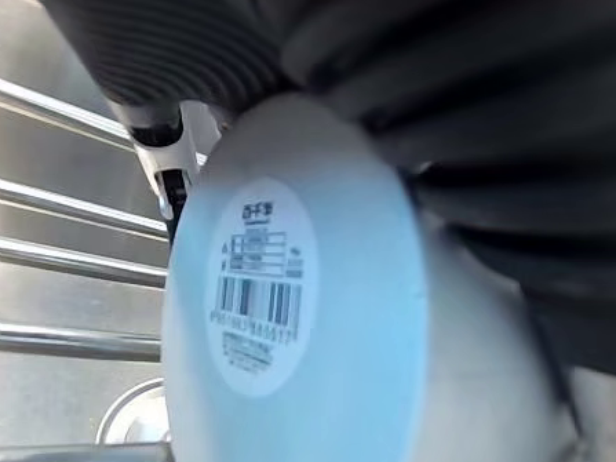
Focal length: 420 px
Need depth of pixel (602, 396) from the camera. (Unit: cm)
6.8 cm

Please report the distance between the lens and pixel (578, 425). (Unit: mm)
75 mm

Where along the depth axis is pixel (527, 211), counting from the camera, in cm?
6.0 cm

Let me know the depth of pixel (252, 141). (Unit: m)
0.094 m

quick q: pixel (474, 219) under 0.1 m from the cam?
Yes

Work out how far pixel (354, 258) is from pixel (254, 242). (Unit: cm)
2.6 cm

